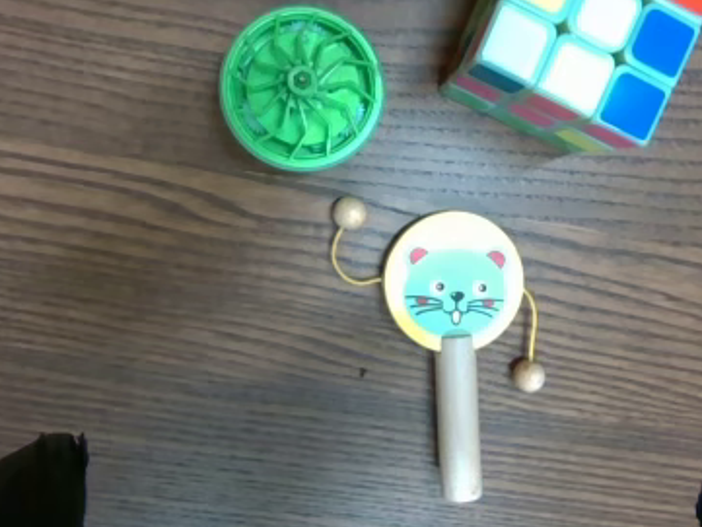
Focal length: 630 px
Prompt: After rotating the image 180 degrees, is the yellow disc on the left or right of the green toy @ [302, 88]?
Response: left

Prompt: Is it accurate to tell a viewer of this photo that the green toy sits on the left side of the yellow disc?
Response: yes

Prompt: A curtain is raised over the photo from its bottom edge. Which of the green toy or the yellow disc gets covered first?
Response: the yellow disc

